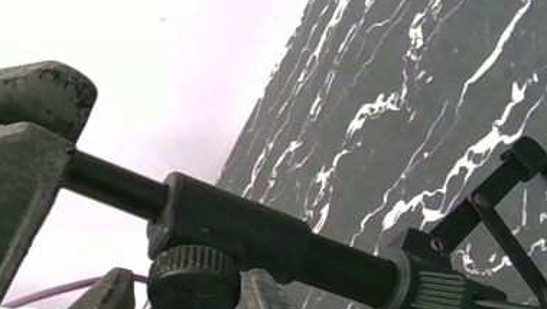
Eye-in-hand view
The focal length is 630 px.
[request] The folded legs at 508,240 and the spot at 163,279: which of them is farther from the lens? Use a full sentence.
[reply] As for the folded legs at 508,240 and the spot at 163,279, the farther away is the folded legs at 508,240.
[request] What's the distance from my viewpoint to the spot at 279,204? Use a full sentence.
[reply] In this image, the depth of the spot at 279,204 is roughly 52.5 centimeters.
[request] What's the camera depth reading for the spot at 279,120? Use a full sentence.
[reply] The camera depth at the spot at 279,120 is 60.5 centimeters.
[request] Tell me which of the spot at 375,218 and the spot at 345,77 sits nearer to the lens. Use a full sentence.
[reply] The nearer to the camera, of the spot at 375,218 and the spot at 345,77, is the spot at 375,218.
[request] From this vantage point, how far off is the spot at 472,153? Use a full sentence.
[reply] The spot at 472,153 sits 32.0 centimeters from the camera.
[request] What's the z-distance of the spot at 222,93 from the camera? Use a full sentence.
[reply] The distance from the camera to the spot at 222,93 is 70.2 centimeters.
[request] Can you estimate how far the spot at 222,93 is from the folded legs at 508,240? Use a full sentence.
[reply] The folded legs at 508,240 and the spot at 222,93 are 50.1 centimeters apart.
